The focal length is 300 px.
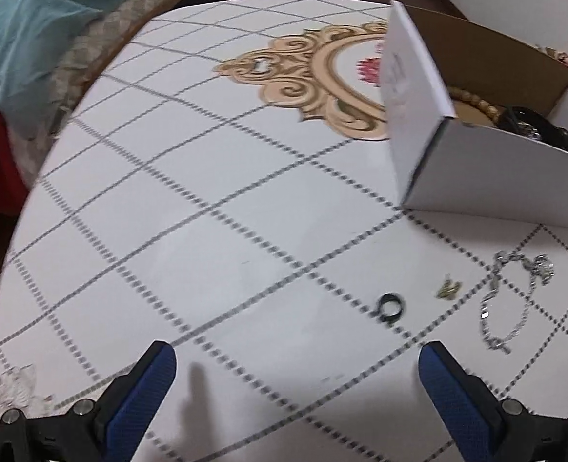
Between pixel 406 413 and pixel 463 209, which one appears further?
pixel 463 209

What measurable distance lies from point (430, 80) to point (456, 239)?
0.088 m

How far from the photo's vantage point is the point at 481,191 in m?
0.130

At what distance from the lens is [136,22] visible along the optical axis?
415 millimetres

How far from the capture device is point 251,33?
250 mm

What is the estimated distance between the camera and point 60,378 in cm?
12.3

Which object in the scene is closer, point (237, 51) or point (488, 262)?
point (488, 262)

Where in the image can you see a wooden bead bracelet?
(474, 103)

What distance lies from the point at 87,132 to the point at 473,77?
316 millimetres

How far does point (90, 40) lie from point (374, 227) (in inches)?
19.84

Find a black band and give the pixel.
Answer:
(537, 127)

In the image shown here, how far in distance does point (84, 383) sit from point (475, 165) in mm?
226

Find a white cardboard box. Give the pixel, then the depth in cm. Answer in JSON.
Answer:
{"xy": [507, 178], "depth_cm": 11.5}

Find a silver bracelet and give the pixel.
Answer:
[507, 300]

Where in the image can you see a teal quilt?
(30, 31)

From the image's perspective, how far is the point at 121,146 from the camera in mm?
192

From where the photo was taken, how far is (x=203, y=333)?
134 millimetres

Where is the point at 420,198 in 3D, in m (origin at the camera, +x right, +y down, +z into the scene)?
(0.071, -0.018, 0.145)

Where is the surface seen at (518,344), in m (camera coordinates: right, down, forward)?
(0.129, 0.059, 0.118)

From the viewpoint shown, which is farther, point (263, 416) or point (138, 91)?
point (138, 91)

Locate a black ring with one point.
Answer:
(391, 306)

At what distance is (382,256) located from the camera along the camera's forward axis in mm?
145

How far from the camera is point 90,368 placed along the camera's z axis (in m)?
0.126
